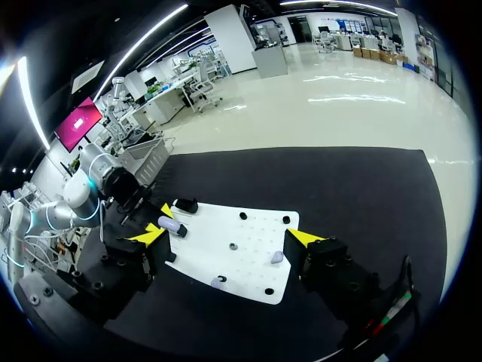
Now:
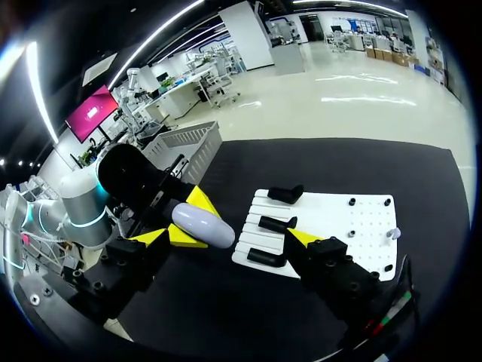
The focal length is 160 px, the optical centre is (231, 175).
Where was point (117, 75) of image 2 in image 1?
[104, 82]
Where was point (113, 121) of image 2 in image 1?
[102, 127]
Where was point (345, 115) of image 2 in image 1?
[323, 117]
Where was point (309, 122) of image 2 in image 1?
[285, 125]
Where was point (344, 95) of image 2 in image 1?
[325, 96]
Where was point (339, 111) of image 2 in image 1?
[317, 112]
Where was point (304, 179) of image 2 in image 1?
[212, 192]
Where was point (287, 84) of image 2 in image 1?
[269, 87]
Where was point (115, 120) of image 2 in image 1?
[104, 126]
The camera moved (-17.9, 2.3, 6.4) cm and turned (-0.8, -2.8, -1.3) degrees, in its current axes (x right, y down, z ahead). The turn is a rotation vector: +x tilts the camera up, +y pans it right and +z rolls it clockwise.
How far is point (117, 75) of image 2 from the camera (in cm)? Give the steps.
Same point in image 1: (104, 82)
Lens distortion: too large to triangulate
Estimated depth ≈ 339.4 cm
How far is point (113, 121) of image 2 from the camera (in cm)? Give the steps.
Same point in image 1: (102, 127)
Lens distortion: too large to triangulate
Estimated depth ≈ 412.7 cm
